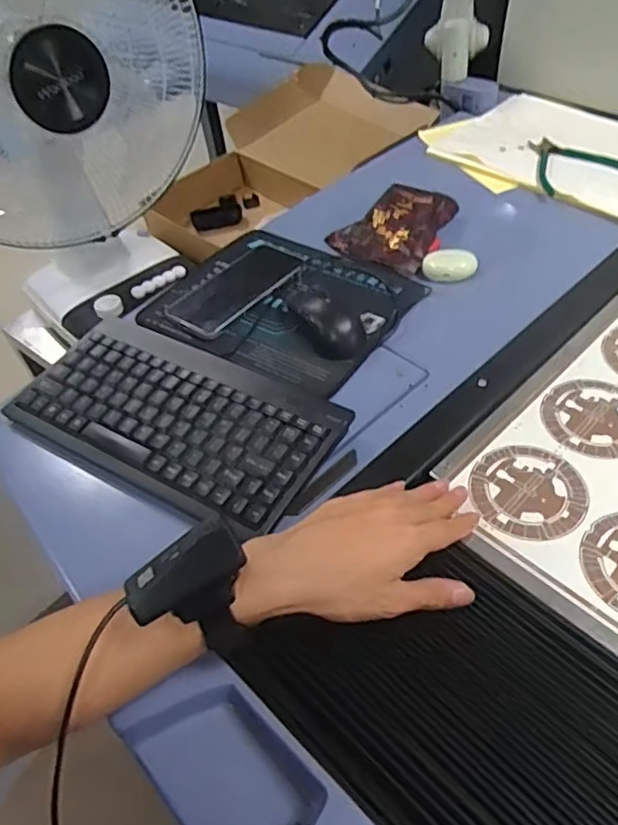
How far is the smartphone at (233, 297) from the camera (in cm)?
71.1
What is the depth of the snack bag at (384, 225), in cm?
79.6
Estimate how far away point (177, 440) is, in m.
0.553
